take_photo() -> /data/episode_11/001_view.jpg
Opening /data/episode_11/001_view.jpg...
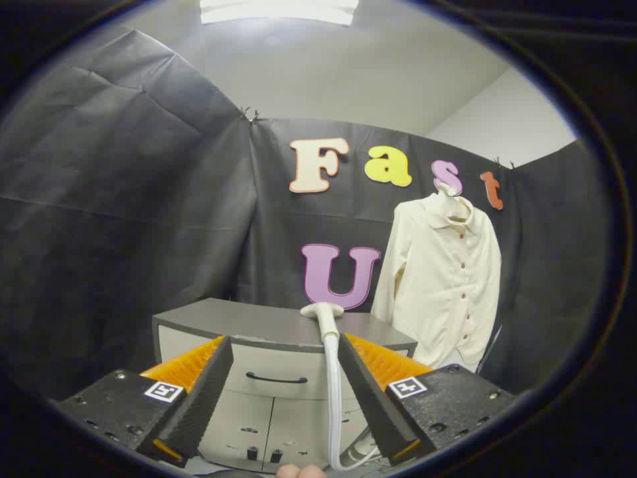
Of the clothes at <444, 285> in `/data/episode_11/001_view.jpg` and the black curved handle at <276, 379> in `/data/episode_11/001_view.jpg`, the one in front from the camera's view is the black curved handle.
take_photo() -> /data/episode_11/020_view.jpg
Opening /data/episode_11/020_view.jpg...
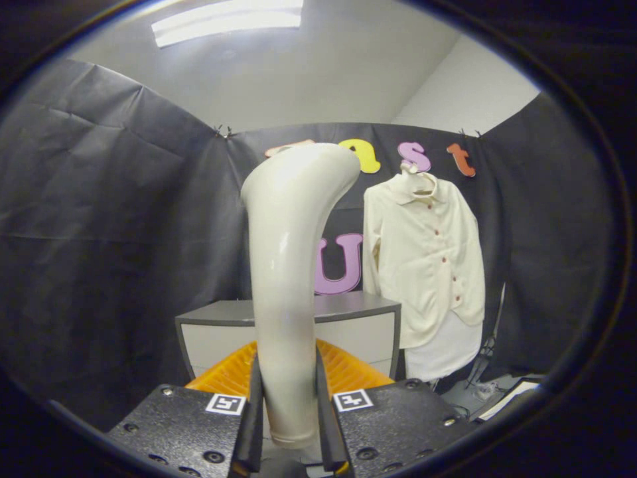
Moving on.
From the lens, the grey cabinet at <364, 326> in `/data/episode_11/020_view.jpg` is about 16.2 inches away.
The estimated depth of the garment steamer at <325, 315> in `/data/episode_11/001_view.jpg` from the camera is 15.8 inches.
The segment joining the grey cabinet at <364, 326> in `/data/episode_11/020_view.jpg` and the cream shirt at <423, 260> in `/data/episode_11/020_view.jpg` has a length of 12.3 inches.
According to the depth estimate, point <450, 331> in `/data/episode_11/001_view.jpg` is 18.2 inches from the camera.
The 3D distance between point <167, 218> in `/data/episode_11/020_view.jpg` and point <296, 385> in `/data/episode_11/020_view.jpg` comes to 27.8 inches.
